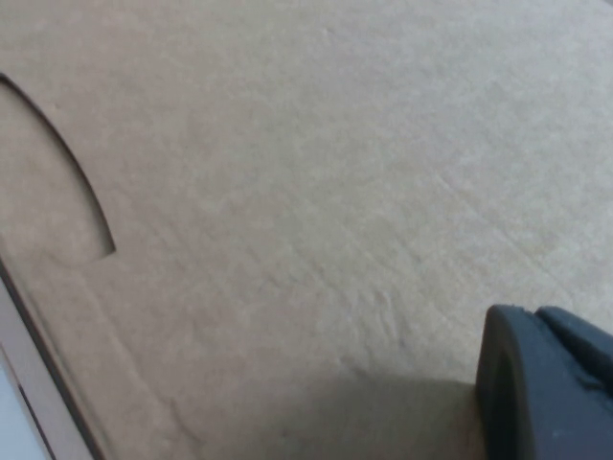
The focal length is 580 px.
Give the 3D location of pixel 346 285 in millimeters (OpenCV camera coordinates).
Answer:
(11, 11, 134)

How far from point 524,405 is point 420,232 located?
0.222ft

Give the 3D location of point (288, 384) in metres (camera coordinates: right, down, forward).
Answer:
(-0.002, 0.030, 0.119)

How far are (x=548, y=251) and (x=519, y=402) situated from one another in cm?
7.1

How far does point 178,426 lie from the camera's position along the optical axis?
0.369 ft

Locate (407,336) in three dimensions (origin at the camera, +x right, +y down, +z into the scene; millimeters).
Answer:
(24, 22, 128)

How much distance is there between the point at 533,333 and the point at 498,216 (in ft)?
0.167

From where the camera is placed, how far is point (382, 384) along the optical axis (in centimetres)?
11.8

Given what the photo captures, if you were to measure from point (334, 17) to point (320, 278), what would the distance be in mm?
106

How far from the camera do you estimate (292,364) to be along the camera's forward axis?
121 mm

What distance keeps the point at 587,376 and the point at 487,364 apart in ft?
0.073

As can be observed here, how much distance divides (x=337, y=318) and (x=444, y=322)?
2.4 cm

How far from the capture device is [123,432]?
0.111 m

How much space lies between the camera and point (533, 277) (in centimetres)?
14.0

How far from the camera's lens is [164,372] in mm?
117

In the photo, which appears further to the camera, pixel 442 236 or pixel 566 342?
pixel 442 236

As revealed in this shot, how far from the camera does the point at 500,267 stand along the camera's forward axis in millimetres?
141

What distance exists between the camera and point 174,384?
116 mm

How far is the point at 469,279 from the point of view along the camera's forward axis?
0.138 metres
